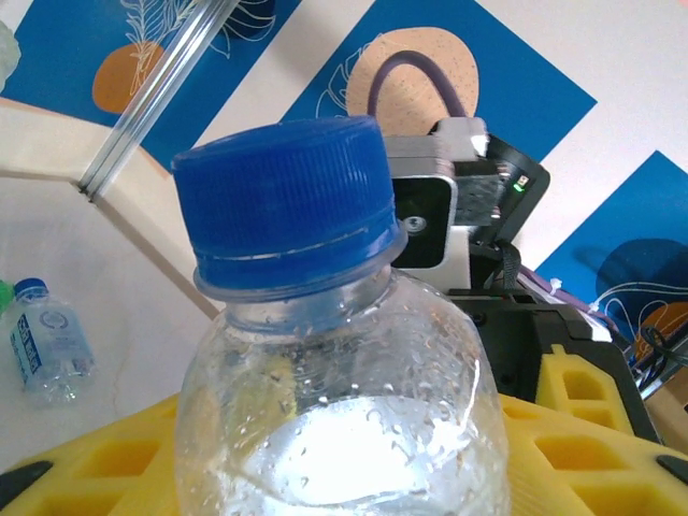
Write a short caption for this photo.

Clear bottle between yellow gripper fingers

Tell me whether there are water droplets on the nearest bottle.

Yes, there are droplets.

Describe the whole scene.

A clear plastic bottle with a blue cap fills the foreground, with yellow gripper fingers on either side of it. Behind it are black and silver mechanical parts with cables, against a blue and white patterned surface with plant line drawings and rounded orange and beige shapes. Another blue-capped bottle lies on a pale surface at the left.

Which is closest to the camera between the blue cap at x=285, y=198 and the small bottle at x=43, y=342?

the blue cap

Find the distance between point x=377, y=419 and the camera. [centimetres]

6 cm

